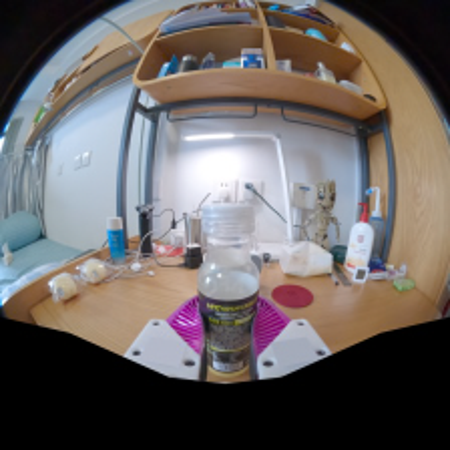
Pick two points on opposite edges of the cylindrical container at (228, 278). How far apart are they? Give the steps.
Real size ≈ 3.6 cm
Opposite edges: (199, 289), (258, 289)
Apparent size = 258 - 199 = 59 px
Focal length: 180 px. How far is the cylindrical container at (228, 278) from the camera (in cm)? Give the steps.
Distance from the camera = focal length * real size / apparent size = 180 * 3.6 / 59 = 11.0 cm
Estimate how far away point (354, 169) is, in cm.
55.2
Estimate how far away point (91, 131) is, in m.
0.669
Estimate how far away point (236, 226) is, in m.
0.099
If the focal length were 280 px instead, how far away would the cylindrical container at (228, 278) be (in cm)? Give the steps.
Distance from the camera = focal length * real size / apparent size = 280 * 3.6 / 59 = 17.1 cm
